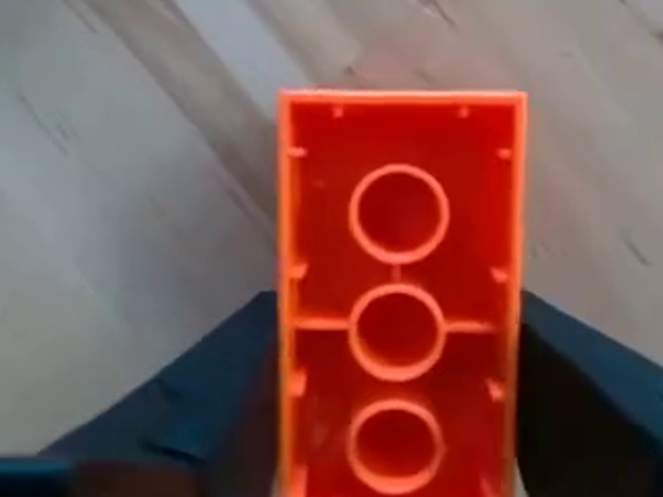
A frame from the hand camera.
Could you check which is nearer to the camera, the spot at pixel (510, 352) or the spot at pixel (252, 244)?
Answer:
spot at pixel (510, 352)
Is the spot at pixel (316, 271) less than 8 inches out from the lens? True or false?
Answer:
True
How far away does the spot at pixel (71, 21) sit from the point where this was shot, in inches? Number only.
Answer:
4.3
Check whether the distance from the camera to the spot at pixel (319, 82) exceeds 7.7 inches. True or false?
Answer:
False
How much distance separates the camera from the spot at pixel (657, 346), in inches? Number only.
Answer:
4.3
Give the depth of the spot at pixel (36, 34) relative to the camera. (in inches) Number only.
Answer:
4.3
